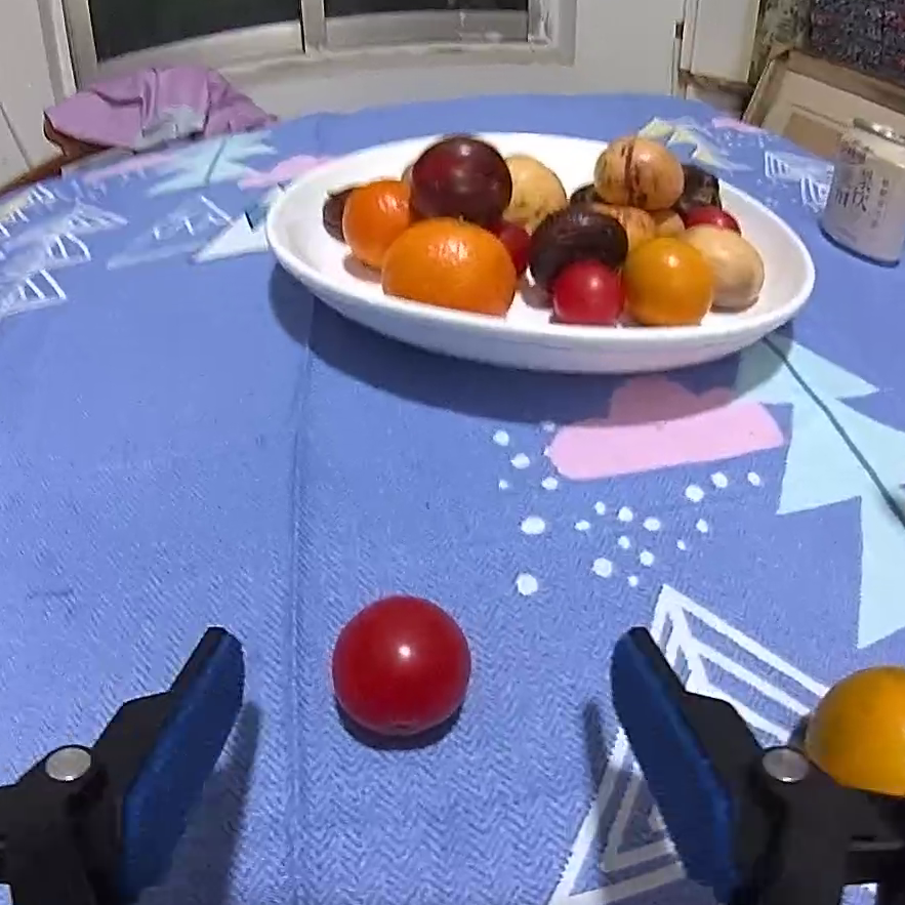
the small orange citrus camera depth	0.093 meters.
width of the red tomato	0.029 meters.
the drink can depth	0.296 meters.
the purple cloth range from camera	0.871 meters.
